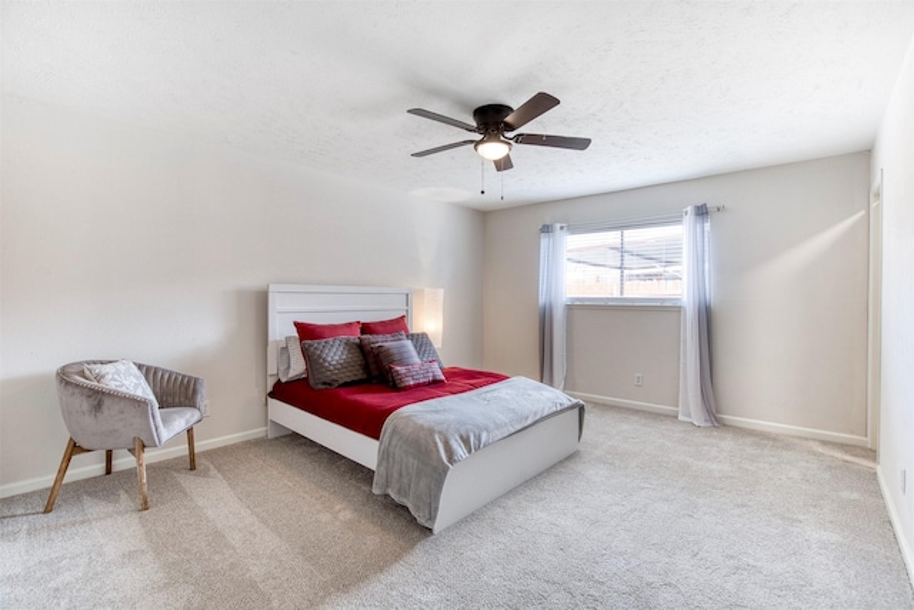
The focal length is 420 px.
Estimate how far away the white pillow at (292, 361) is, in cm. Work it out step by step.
Opposite edges: (286, 336), (293, 380)
True span ≈ 37.7 cm
Apparent span = √((293 − 286)² + (380 − 336)²) = 45 px
Distance = focal length × true span / apparent span = 420 × 37.7 / 45 = 351.9 cm
